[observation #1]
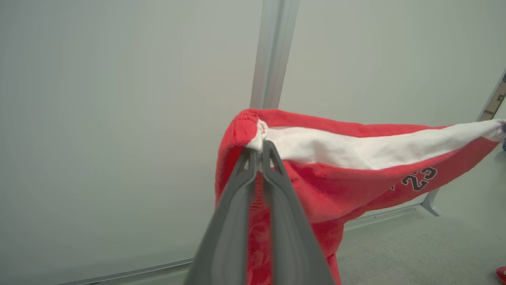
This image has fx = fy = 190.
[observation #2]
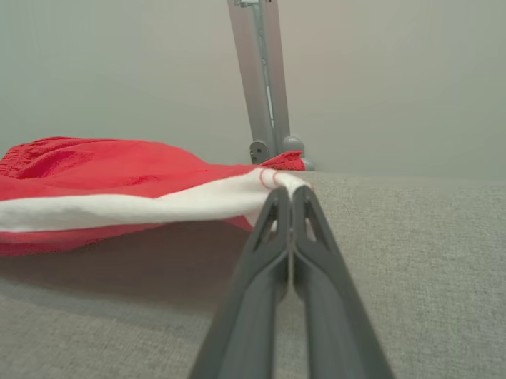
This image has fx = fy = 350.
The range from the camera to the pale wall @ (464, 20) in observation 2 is 388 millimeters.
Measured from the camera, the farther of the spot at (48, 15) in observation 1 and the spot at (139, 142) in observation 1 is the spot at (139, 142) in observation 1.
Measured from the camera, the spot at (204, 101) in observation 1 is 317 millimeters away.
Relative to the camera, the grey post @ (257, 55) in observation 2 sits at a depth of 486 millimeters.
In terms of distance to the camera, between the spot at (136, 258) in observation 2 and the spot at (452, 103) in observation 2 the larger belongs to the spot at (452, 103) in observation 2.
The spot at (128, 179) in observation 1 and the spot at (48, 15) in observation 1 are 250 millimeters apart.
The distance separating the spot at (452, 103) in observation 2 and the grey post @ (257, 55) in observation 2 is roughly 274 millimeters.
